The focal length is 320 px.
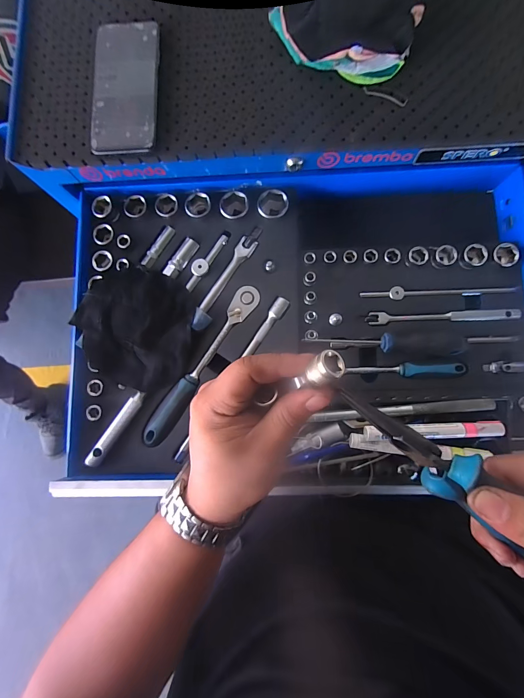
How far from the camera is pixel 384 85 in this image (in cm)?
35.5

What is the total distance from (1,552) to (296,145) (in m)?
1.71

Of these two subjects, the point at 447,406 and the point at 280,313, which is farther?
the point at 280,313

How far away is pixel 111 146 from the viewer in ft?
1.18

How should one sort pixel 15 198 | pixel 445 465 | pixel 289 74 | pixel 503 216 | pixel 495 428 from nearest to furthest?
pixel 445 465 → pixel 495 428 → pixel 289 74 → pixel 503 216 → pixel 15 198

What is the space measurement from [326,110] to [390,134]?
76mm

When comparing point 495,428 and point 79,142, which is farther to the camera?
point 79,142

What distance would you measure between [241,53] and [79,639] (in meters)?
0.59

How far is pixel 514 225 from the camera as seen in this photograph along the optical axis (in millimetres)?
409

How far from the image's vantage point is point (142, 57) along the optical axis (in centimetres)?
36.6

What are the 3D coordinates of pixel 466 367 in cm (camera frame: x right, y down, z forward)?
(25.4, 2.3, 38.9)

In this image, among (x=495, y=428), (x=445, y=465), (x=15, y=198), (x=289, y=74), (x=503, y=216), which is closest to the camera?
(x=445, y=465)

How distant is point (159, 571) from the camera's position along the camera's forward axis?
227 millimetres

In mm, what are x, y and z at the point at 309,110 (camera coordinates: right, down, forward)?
(53, -267, 352)

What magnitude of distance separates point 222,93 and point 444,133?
253 mm

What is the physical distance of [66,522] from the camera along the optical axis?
4.336 feet

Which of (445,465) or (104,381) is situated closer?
(445,465)

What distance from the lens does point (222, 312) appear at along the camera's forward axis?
0.41 m

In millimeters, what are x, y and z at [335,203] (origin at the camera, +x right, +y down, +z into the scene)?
(98, -196, 423)

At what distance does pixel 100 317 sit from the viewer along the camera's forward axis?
0.41 metres

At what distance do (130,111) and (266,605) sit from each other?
544 mm

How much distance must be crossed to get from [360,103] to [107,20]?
0.33m

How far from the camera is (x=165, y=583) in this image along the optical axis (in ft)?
0.75
